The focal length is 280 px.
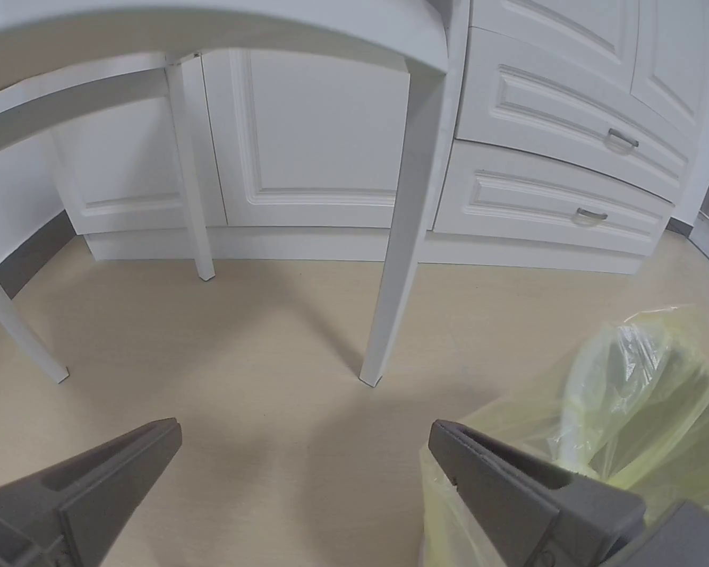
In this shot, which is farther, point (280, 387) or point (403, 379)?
point (403, 379)

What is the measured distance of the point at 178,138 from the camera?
0.32 m

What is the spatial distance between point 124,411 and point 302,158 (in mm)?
473

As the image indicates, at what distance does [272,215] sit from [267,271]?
11.4 centimetres

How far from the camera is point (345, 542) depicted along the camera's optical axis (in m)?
0.21

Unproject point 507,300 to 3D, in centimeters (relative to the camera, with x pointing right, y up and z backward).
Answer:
(31.4, -3.3, -53.9)

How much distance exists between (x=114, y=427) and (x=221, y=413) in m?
0.15

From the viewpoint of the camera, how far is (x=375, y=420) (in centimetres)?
32.5

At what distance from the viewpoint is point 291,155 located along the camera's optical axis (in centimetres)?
42.4

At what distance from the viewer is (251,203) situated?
1.530ft

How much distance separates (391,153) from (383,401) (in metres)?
0.38

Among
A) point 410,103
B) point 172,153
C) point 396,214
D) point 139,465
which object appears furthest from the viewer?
point 172,153

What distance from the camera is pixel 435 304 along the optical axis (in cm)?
50.7

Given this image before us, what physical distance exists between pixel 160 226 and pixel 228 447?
0.45 metres

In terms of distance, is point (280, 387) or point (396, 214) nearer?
point (396, 214)

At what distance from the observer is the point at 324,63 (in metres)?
0.34

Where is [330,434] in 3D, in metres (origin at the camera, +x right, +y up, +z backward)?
(-0.024, -0.180, -0.302)

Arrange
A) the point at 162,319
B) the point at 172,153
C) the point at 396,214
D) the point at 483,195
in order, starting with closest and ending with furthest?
1. the point at 396,214
2. the point at 172,153
3. the point at 162,319
4. the point at 483,195

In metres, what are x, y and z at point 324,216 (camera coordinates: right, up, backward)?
(-0.054, 0.125, -0.503)

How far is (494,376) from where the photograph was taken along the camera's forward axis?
1.300 feet

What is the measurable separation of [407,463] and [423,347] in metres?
0.18

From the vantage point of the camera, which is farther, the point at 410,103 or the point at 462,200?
the point at 462,200

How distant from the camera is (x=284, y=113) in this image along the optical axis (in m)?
0.38
